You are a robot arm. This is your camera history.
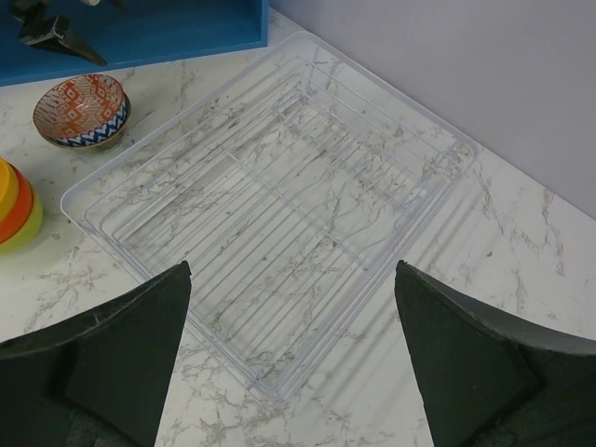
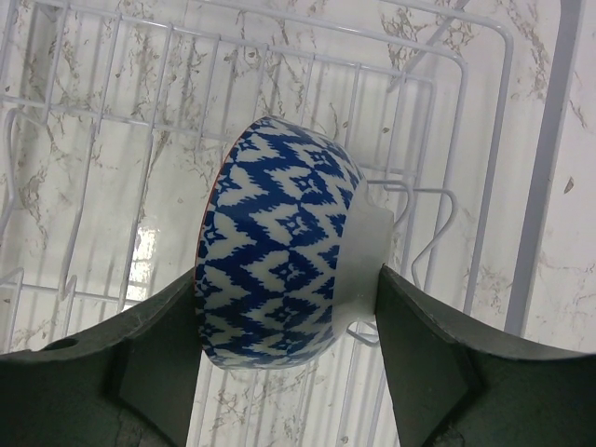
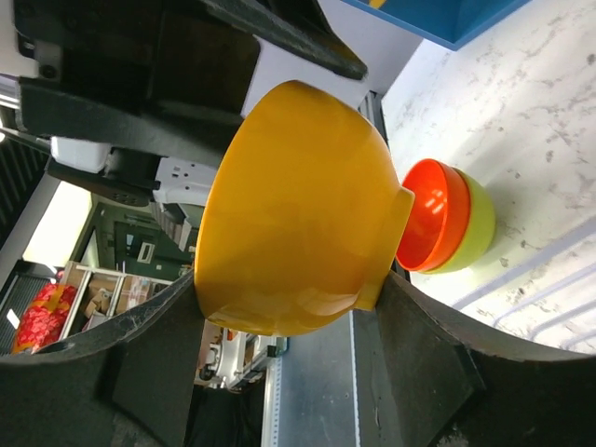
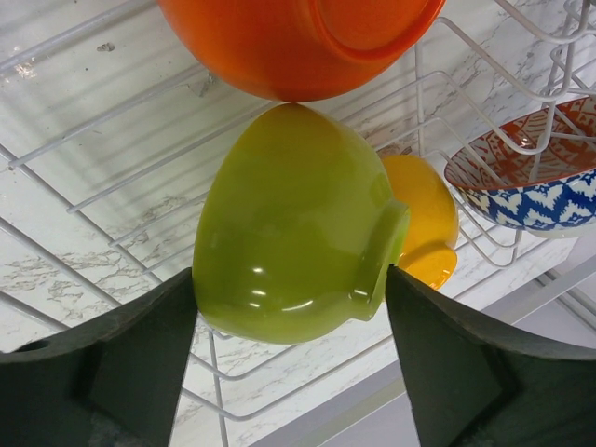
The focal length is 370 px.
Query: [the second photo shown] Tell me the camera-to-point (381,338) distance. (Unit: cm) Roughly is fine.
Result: About 13 cm
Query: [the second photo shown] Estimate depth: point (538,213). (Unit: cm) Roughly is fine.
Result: About 14 cm
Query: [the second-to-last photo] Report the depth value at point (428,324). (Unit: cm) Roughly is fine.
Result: About 9 cm
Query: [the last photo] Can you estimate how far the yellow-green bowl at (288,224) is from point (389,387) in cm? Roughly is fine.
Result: About 20 cm
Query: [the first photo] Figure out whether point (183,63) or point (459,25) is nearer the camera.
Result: Point (459,25)
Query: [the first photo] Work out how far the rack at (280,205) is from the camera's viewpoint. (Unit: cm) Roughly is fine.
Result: About 52 cm
